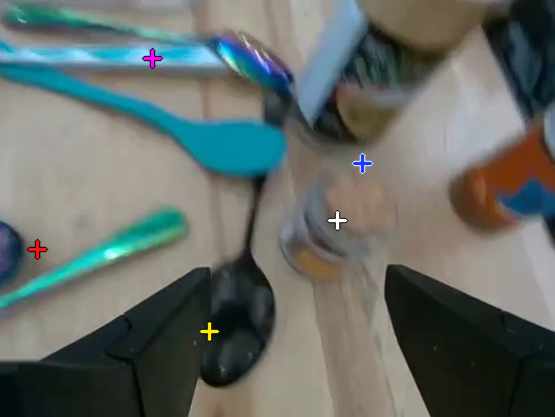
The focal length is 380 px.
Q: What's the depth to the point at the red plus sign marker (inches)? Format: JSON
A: {"estimate_in": 6.4}
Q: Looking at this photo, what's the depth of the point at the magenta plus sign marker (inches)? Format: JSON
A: {"estimate_in": 8.2}
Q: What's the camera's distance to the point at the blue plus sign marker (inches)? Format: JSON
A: {"estimate_in": 9.0}
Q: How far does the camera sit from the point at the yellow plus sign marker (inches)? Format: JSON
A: {"estimate_in": 6.4}
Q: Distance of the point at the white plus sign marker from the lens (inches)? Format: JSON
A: {"estimate_in": 5.7}
